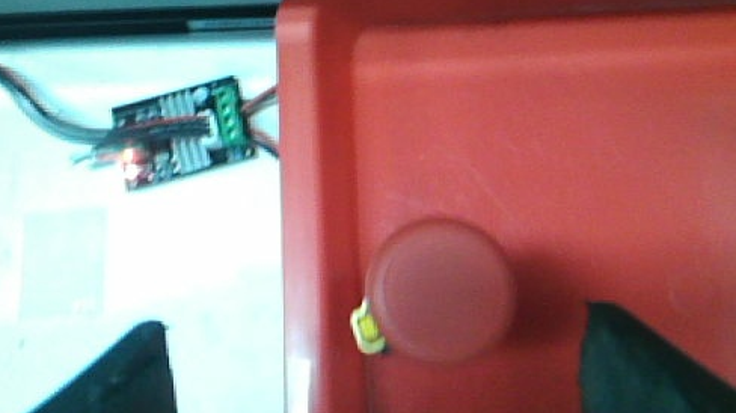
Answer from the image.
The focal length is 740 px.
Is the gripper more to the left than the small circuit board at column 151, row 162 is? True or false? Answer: false
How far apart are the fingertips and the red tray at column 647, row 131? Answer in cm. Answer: 18.6
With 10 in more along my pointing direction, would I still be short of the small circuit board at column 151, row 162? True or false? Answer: false
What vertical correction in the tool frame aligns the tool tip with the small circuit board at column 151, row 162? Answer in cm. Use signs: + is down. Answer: 2.5
